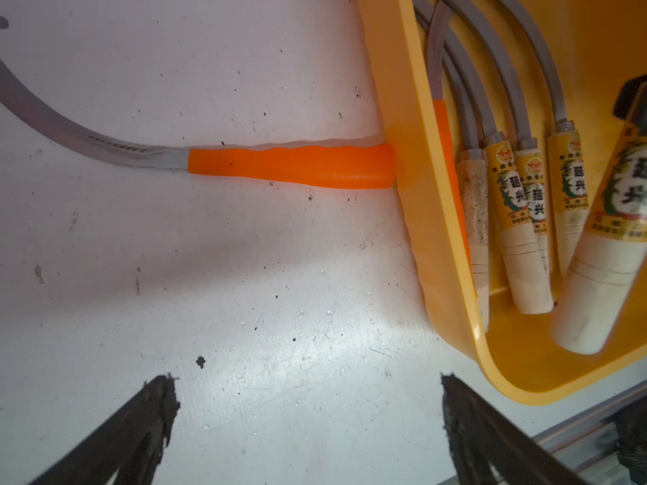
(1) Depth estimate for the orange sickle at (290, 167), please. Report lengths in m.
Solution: Close to 0.188 meters.
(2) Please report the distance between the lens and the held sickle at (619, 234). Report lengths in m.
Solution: About 0.154 meters from the camera.
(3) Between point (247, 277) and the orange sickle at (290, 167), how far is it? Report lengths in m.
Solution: About 0.080 meters apart.
